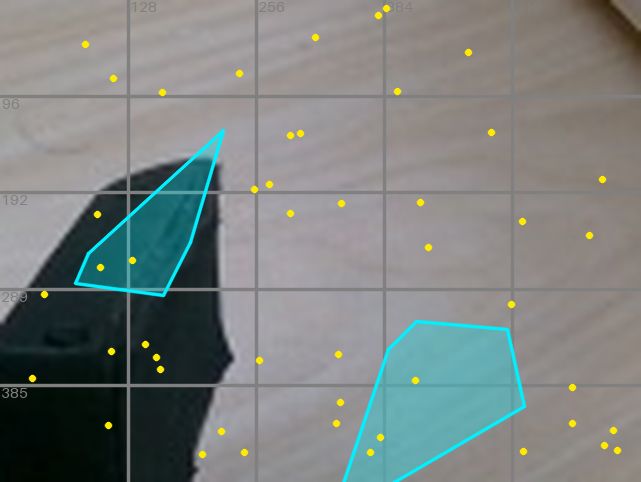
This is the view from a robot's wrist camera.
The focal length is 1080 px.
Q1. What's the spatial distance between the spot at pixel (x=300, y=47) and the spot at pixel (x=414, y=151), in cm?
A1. 3 cm

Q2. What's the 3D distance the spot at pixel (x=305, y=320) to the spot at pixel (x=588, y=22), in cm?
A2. 9 cm

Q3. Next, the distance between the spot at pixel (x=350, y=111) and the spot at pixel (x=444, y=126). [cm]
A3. 2 cm

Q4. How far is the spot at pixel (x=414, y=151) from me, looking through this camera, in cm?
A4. 20 cm

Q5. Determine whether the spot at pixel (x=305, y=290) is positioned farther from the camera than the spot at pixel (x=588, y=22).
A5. no

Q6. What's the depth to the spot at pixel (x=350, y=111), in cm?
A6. 20 cm

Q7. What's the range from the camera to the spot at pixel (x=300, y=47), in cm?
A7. 21 cm

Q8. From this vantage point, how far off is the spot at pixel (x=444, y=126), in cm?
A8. 20 cm

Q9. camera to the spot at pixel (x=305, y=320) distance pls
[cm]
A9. 18 cm

